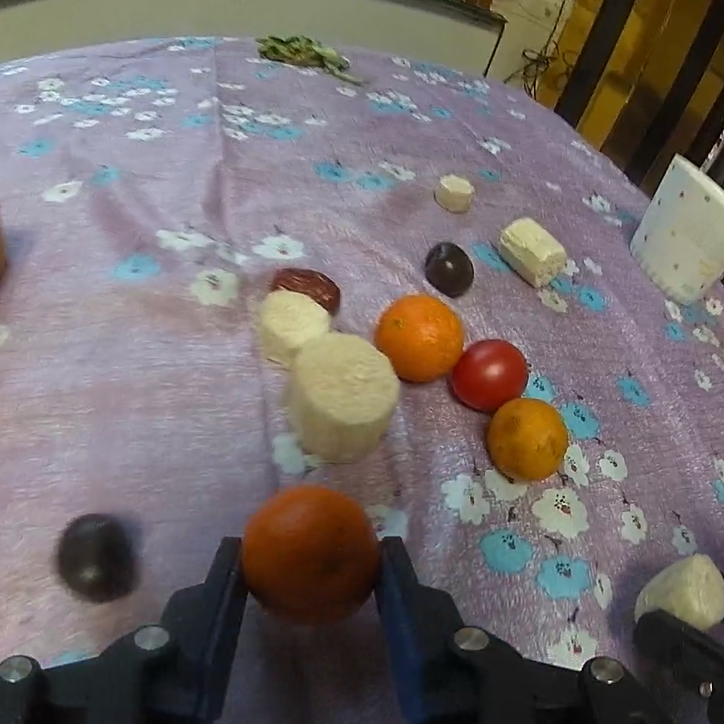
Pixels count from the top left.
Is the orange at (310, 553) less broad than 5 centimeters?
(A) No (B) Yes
B
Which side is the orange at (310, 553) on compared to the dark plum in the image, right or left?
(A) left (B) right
B
